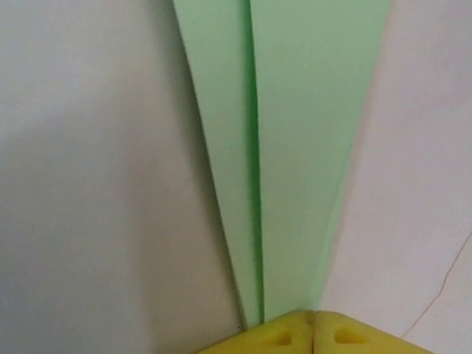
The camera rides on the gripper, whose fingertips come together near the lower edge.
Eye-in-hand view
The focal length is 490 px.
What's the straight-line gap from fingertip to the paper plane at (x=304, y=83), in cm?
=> 4.8 cm
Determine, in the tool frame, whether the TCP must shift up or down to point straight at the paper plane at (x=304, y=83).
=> up
